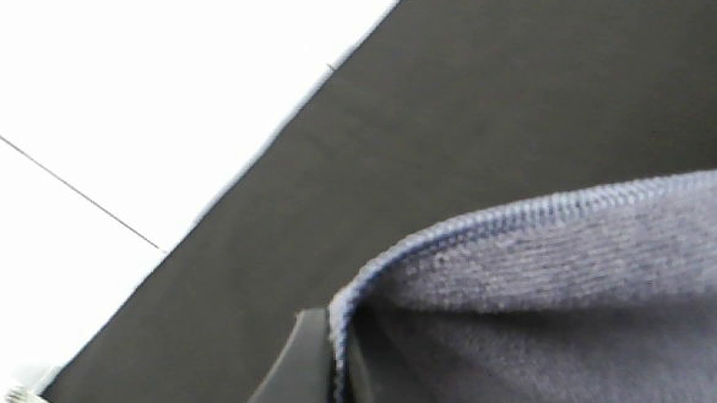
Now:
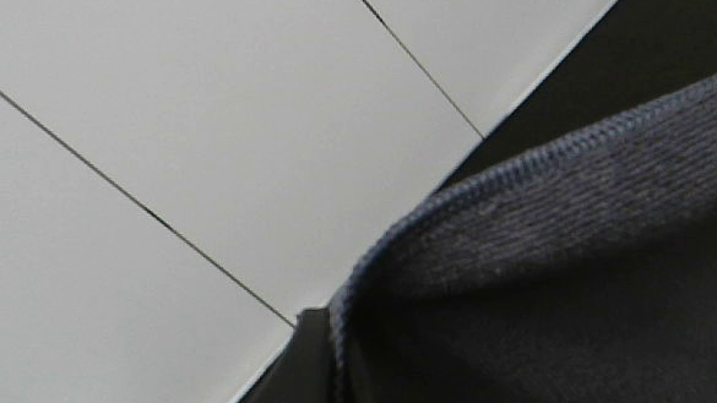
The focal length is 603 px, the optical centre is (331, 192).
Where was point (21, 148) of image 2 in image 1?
out of view
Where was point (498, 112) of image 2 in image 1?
[349, 46]
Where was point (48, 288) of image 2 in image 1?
out of view
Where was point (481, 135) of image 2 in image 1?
[333, 67]
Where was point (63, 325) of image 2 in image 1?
out of view
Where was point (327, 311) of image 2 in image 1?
on the gripper
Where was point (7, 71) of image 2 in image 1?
out of view
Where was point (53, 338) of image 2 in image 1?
out of view
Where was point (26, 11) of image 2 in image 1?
out of view
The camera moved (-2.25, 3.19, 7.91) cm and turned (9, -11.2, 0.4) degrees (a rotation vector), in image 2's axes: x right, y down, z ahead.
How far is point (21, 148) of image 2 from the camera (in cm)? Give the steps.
Match in image 1: out of view, so can't triangulate
Depth ≈ 65.1 cm
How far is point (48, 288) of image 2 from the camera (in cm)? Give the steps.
Match in image 1: out of view, so can't triangulate
Depth ≈ 70.5 cm
